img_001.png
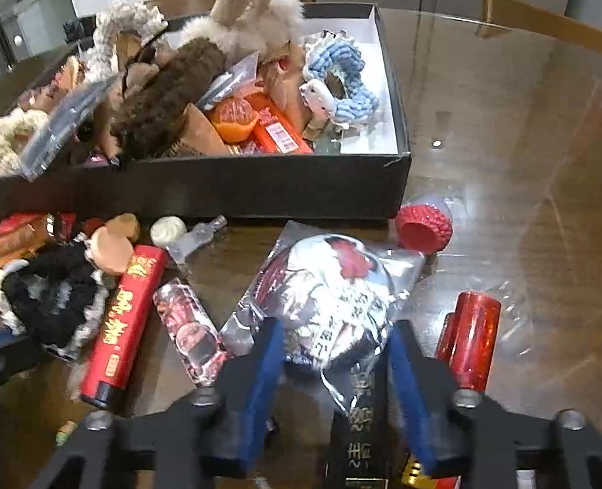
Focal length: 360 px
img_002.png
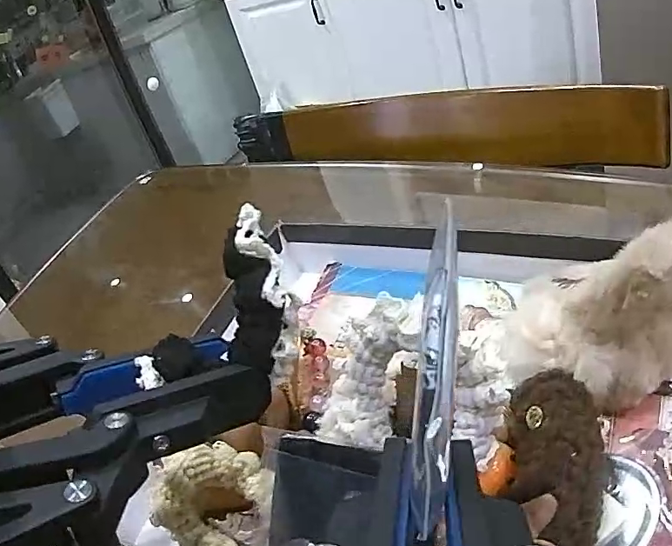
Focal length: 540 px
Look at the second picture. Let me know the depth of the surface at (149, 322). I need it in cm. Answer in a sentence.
It's 39.0 centimeters away.
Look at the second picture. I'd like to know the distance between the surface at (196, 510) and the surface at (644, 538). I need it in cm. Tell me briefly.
About 16.8 centimeters, straight-line.
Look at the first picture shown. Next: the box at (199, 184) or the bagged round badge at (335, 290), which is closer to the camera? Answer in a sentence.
That would be the bagged round badge.
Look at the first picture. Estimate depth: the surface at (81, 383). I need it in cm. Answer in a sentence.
I'd estimate 12.8 centimeters.
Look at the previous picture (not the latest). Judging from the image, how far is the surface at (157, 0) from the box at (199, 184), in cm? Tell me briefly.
Straight line: 53.8 centimeters.
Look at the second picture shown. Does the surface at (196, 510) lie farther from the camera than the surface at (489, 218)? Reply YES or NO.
NO
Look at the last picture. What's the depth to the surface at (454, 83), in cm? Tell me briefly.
Around 163.7 centimeters.
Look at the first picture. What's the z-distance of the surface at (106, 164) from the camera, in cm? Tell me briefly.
Roughly 15.3 centimeters.
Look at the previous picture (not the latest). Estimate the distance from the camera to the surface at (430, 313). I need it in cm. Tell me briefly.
14.6 centimeters.
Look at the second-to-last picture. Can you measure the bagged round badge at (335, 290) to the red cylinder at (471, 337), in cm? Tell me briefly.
approx 5.8 centimeters
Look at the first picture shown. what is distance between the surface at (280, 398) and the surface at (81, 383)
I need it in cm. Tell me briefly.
Somewhere around 8.7 centimeters.
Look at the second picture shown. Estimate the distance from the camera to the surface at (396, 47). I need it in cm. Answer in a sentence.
It's 164.3 centimeters away.
